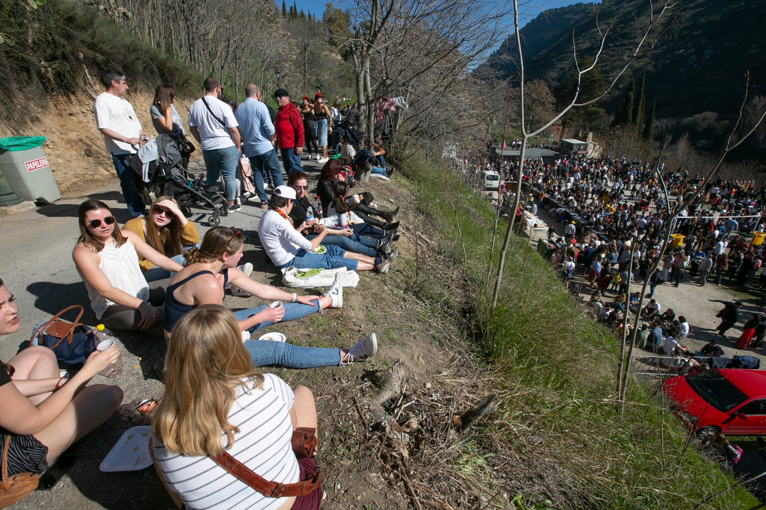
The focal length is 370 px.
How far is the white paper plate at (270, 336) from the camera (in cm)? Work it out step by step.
Opposite edges: (258, 337), (286, 340)
Real size ~ 22.9 cm
Size in the image = sqrt((286 - 258)**2 + (340 - 337)**2) = 28 px
Distance from the camera = focal length * real size / size in the image = 370 * 22.9 / 28 = 302.6 cm
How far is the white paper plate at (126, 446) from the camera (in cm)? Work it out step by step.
Opposite edges: (100, 463), (152, 463)
Real size ~ 30.5 cm
Size in the image = 152 - 100 = 52 px
Distance from the camera = focal length * real size / size in the image = 370 * 30.5 / 52 = 217.0 cm
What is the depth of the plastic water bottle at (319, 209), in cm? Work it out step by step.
Opposite edges: (317, 195), (320, 219)
Real size ~ 36.1 cm
Size in the image = sqrt((320 - 317)**2 + (219 - 195)**2) = 24 px
Distance from the camera = focal length * real size / size in the image = 370 * 36.1 / 24 = 556.5 cm
